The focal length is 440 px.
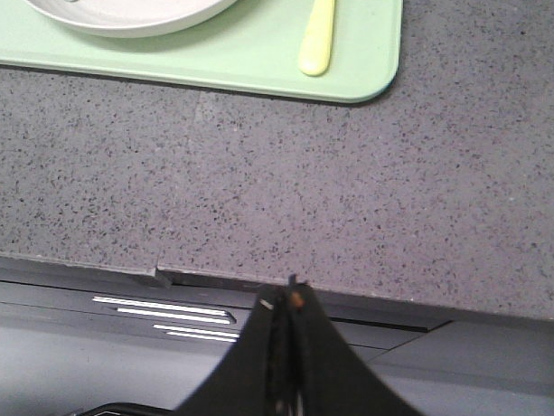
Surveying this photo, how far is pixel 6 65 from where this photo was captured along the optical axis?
1.133 ft

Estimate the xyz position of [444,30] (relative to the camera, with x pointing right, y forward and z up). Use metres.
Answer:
(0.128, 0.341, 0.136)

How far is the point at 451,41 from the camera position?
336mm

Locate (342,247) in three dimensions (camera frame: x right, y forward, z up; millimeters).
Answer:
(41, 279, -25)

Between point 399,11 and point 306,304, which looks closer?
point 306,304

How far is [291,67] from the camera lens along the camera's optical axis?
33.1 cm

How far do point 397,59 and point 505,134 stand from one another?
0.090 metres

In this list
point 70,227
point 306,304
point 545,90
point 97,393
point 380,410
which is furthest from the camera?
point 97,393

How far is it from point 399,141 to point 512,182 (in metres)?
0.076

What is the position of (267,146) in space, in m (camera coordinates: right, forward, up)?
(-0.007, 0.308, 0.042)

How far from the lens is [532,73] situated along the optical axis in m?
0.322

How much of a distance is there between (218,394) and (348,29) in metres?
0.326

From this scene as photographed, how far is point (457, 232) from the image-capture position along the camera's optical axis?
10.99 inches

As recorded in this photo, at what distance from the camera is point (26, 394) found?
3.342 feet

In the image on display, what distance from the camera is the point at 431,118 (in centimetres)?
31.2

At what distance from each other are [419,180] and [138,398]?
93.1cm

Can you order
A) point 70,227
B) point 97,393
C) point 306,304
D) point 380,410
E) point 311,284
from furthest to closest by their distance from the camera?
point 97,393 → point 70,227 → point 311,284 → point 306,304 → point 380,410

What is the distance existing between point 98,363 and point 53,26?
0.872 metres

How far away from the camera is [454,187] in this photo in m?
0.291

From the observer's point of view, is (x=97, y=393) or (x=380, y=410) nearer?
(x=380, y=410)

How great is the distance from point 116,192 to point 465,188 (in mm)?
231

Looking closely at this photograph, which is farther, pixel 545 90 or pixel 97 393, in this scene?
pixel 97 393

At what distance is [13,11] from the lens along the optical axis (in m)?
0.363
